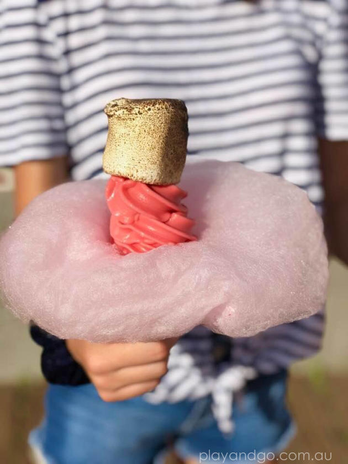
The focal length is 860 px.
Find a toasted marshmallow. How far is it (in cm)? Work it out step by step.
Location: (147, 140)
Endpoints: (141, 99), (151, 183)
Apparent size = √((151 - 141)² + (183 - 99)²) = 85 px
Actual size ≈ 4.6 cm
Distance = focal length · actual size / apparent size = 860 · 4.6 / 85 = 46.5 cm
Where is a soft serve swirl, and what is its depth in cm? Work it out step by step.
Location: (146, 215)
Endpoints: (106, 200), (196, 237)
Apparent size = √((196 - 106)² + (237 - 200)²) = 97 px
Actual size ≈ 5.4 cm
Distance = focal length · actual size / apparent size = 860 · 5.4 / 97 = 47.9 cm
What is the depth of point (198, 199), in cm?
53.0
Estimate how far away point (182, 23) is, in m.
0.631
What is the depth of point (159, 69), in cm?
62.2
